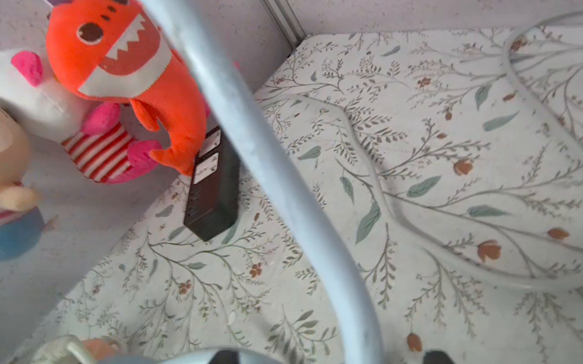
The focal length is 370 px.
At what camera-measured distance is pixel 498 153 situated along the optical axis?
10.86 inches

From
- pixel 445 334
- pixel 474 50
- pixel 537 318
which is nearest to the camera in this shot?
pixel 537 318

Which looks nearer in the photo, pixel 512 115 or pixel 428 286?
pixel 428 286

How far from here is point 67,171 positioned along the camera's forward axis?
53.5 cm

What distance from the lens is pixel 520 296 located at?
0.209 metres

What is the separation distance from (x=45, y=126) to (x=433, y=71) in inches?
17.39

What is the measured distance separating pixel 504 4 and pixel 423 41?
3.68 inches

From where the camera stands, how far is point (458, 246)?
0.250m

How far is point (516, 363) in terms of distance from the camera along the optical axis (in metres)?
0.192

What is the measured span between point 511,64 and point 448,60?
2.75 inches

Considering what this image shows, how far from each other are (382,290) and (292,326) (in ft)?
0.253

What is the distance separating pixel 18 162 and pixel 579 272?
52.3 centimetres

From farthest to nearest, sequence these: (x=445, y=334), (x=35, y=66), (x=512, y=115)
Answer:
(x=35, y=66)
(x=512, y=115)
(x=445, y=334)

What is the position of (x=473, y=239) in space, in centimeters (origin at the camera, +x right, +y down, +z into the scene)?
(12.8, 3.7, 24.7)

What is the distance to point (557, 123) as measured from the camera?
0.261 m

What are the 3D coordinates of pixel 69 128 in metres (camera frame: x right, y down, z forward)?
(-0.258, -0.061, 0.464)

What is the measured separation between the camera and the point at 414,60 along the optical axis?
0.415 m

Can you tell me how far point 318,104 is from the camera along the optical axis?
18.58 inches

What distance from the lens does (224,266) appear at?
382mm

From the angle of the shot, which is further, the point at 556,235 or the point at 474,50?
the point at 474,50

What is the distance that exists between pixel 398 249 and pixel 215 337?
173 millimetres

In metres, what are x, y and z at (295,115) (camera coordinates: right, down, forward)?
(0.009, -0.083, 0.486)

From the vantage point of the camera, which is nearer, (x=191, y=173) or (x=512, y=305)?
(x=512, y=305)
